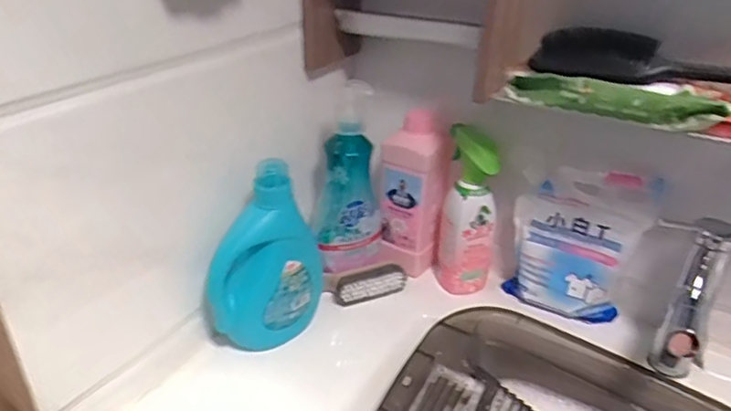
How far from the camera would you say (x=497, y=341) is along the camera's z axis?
0.748 metres

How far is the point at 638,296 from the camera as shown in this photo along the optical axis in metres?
0.764

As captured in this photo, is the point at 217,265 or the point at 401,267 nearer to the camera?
the point at 217,265

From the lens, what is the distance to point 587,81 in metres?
0.575

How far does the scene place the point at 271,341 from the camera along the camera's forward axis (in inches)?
28.04

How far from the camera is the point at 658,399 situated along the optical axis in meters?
0.669

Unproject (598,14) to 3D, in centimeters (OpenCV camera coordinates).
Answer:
(28.7, -23.6, 70.6)

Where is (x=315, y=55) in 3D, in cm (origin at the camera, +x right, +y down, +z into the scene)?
(-6.7, -20.1, 76.8)

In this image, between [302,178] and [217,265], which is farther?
[302,178]

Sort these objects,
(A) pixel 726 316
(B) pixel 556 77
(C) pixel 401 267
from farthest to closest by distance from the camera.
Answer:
(C) pixel 401 267 > (A) pixel 726 316 > (B) pixel 556 77

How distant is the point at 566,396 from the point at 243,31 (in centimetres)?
59.5

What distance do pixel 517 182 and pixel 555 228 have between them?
0.081m

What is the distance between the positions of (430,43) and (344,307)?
1.240 feet

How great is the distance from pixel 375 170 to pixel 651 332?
0.437 metres

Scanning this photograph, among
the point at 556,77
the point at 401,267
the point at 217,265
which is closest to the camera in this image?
the point at 556,77

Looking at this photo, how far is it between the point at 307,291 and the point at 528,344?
0.297 metres

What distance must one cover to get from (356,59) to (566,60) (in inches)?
12.94

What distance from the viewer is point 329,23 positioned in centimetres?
75.5

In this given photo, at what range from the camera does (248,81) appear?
712mm

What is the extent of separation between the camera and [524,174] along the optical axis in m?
0.746

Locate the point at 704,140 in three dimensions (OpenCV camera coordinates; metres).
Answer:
(0.329, -0.063, 0.555)

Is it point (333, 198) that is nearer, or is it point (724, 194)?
point (724, 194)

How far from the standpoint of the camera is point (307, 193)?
0.855 metres
